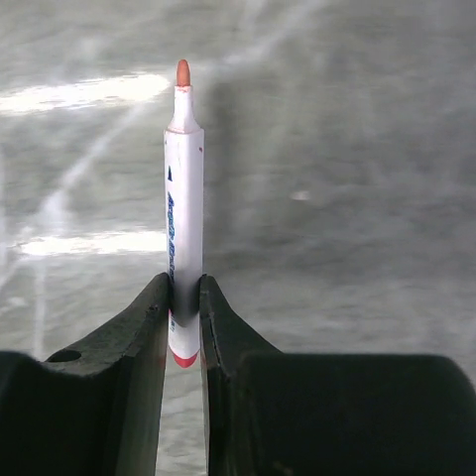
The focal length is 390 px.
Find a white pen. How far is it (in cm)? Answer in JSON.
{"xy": [182, 134], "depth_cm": 12.0}
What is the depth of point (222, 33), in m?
0.131
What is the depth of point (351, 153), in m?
0.139
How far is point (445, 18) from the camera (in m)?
0.119
